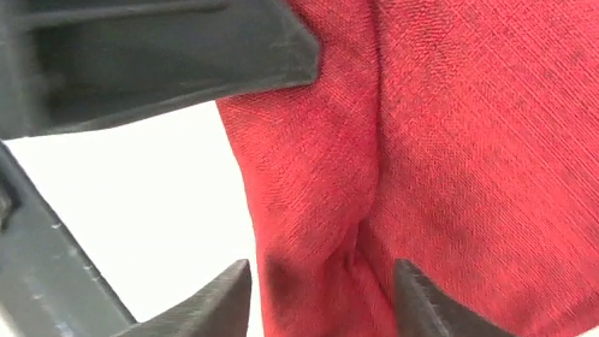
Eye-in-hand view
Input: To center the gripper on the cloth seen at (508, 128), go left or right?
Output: right
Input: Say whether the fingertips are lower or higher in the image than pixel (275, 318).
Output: higher
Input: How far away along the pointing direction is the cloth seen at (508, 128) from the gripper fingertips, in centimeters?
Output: 3.1
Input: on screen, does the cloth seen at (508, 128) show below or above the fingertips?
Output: above
